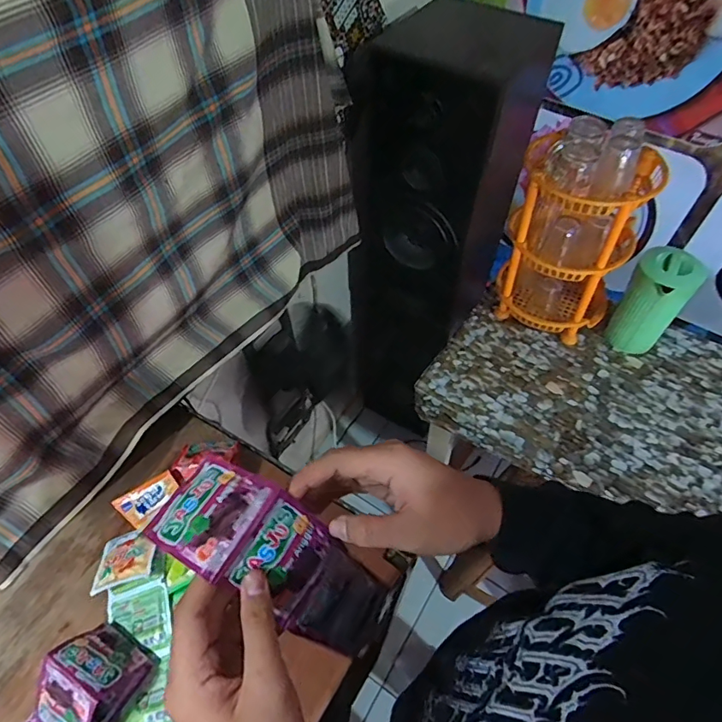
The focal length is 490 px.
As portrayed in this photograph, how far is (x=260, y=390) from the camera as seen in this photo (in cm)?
118.0

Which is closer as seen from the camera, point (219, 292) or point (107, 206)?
point (107, 206)

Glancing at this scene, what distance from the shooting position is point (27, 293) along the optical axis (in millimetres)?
475

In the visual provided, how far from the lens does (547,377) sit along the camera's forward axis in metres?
0.979

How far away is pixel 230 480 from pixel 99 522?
1.239ft

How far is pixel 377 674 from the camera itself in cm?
135.0

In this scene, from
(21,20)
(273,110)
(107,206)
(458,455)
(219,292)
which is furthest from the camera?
(458,455)

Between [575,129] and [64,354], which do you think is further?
[575,129]

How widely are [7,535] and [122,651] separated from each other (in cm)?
20.7

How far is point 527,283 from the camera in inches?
43.05

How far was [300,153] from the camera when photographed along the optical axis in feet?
2.442

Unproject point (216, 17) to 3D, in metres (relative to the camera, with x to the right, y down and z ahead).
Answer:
(-0.154, -0.366, 0.527)

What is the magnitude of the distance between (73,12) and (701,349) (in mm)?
1152

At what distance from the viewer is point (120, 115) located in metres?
0.483

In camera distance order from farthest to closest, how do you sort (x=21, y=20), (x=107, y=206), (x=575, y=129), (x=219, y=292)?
(x=575, y=129), (x=219, y=292), (x=107, y=206), (x=21, y=20)

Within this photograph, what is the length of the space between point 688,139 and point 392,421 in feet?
3.918

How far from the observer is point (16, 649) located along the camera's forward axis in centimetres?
53.8

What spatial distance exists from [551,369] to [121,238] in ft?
2.631

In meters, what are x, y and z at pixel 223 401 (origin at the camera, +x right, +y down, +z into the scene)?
(-0.299, 0.088, 1.076)

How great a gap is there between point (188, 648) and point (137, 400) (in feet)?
1.405

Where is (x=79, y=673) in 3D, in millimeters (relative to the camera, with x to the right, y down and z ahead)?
(-265, 294, 465)

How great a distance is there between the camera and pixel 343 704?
0.986 meters

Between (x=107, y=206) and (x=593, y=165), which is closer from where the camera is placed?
(x=107, y=206)
